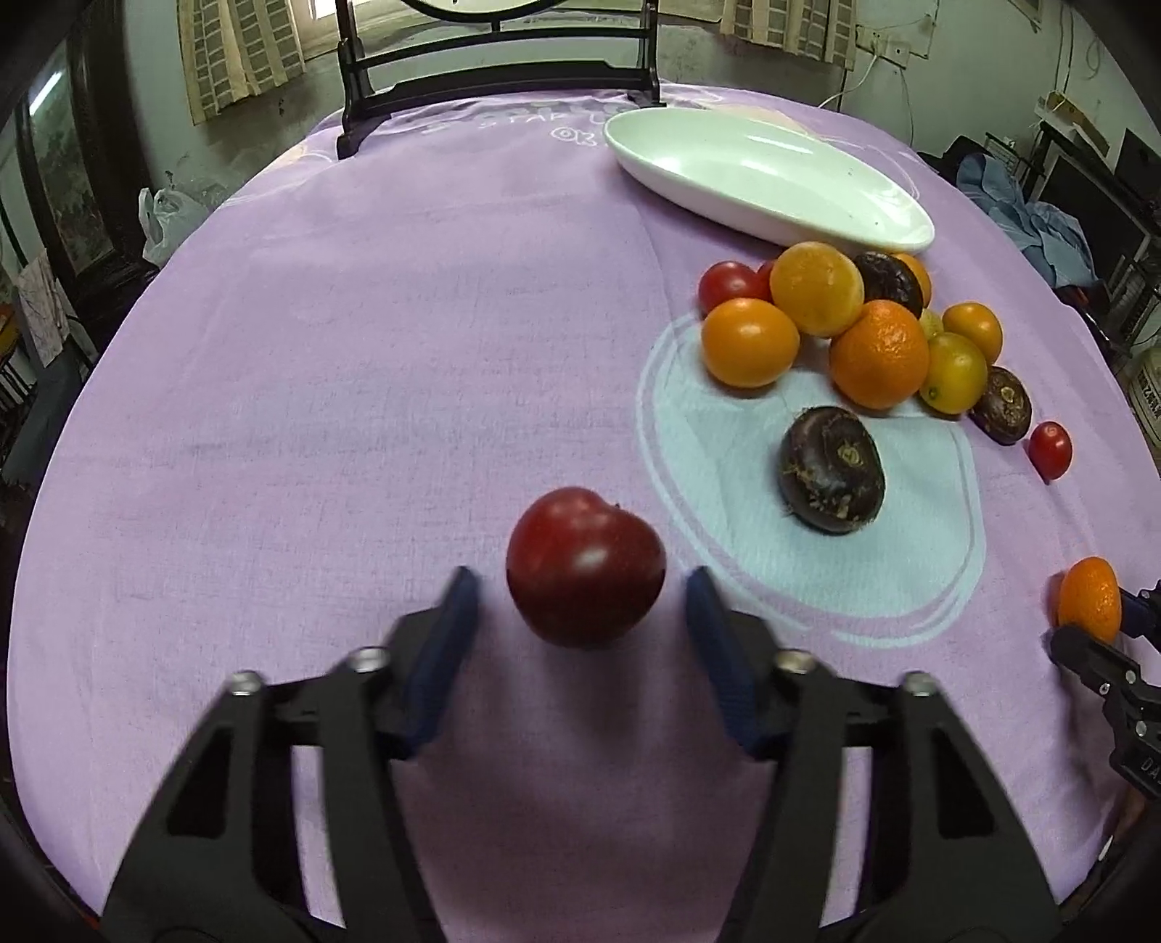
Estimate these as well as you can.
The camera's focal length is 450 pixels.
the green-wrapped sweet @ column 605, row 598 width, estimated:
Green-wrapped sweet not visible
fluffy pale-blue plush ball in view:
Nope
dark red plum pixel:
column 586, row 568
